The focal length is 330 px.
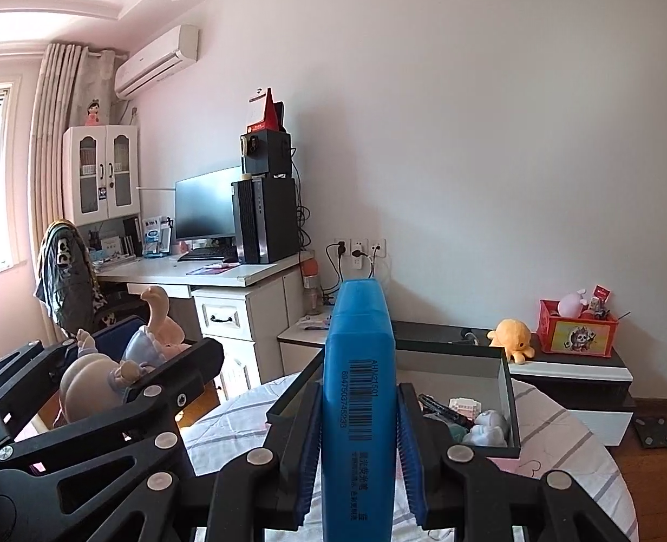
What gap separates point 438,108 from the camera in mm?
1304

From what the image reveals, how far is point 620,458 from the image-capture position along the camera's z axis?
2.768ft

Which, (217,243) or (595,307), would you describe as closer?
(595,307)

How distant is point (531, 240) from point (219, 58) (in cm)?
202.1

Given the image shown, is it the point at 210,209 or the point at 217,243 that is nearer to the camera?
the point at 210,209

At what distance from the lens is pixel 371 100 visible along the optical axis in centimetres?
141.4

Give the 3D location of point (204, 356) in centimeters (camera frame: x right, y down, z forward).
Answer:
(-5.5, 3.5, 13.0)

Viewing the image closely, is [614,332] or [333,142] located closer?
[614,332]

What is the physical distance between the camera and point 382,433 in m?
0.095

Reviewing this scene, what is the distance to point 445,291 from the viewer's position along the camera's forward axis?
144.9 centimetres

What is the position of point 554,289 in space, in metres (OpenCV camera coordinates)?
(0.970, 0.058, 1.239)

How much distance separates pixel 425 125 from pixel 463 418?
1330 mm

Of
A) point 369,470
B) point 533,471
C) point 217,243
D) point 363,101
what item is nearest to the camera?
point 369,470

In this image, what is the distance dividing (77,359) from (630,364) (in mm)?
1890

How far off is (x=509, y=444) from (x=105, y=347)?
36.6 cm

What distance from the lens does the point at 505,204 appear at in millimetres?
1271

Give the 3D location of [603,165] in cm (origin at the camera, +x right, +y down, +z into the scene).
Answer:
(114.6, -50.4, 104.1)

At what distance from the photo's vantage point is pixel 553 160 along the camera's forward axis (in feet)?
3.751

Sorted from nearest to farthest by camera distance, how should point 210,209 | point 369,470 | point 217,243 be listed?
point 369,470, point 210,209, point 217,243

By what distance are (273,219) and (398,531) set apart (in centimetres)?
131.5

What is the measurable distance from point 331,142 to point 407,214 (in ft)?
1.679

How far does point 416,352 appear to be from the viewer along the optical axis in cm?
50.9

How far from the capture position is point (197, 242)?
1961 millimetres
